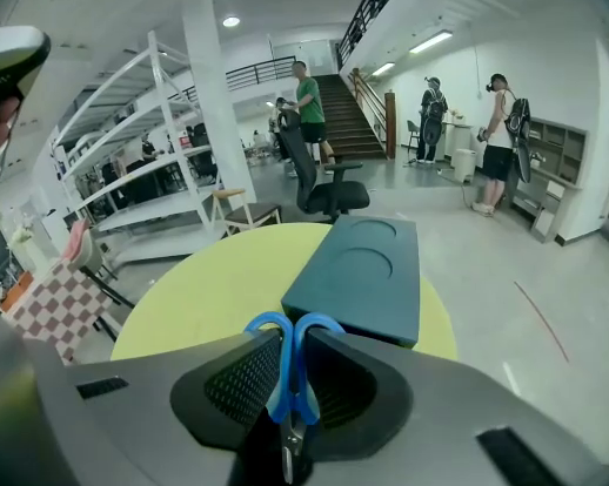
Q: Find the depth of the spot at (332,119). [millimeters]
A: approximately 3378mm
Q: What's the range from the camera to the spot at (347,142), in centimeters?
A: approximately 313.6cm
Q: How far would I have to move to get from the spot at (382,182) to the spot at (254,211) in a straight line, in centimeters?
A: approximately 146.4cm
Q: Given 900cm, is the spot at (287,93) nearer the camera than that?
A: yes
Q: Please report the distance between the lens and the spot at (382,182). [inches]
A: approximately 73.7in
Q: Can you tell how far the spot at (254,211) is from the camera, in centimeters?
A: approximately 133.8cm
